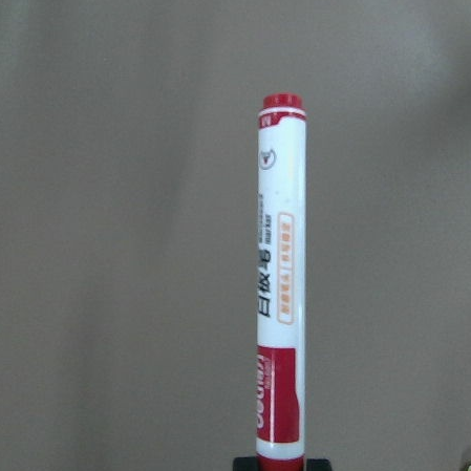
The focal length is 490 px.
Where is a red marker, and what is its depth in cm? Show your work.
Location: (280, 360)
Endpoints: (258, 284), (304, 284)
Size in the image = 304 - 258 = 46 px
Actual size ~ 1.3 cm
Depth = focal length * actual size / size in the image = 490 * 1.3 / 46 = 13.8 cm
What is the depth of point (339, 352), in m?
0.302
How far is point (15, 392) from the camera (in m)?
0.284
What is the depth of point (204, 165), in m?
0.306
